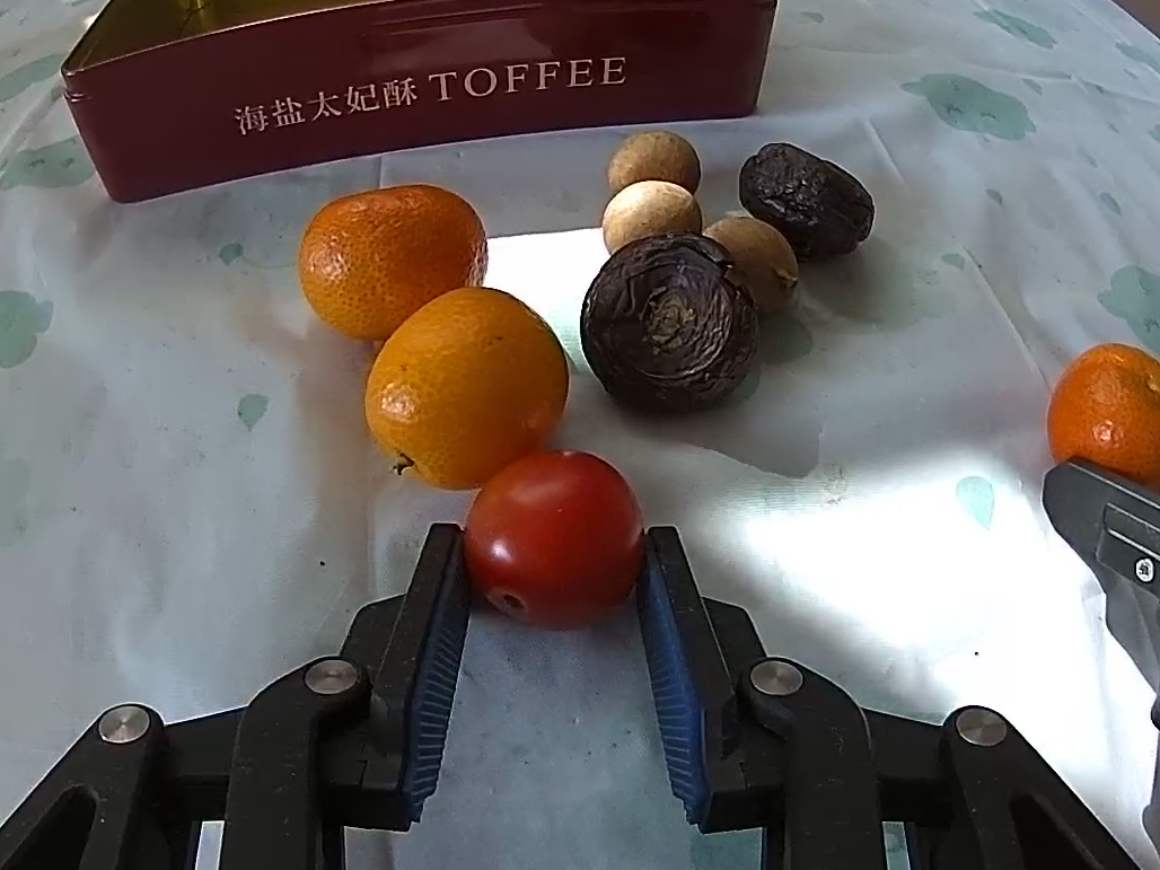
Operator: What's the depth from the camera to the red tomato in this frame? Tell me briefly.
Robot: The depth of the red tomato is 105 millimetres.
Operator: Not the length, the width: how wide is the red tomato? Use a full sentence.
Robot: A gripper closing on the red tomato needs an opening of about 29 millimetres.
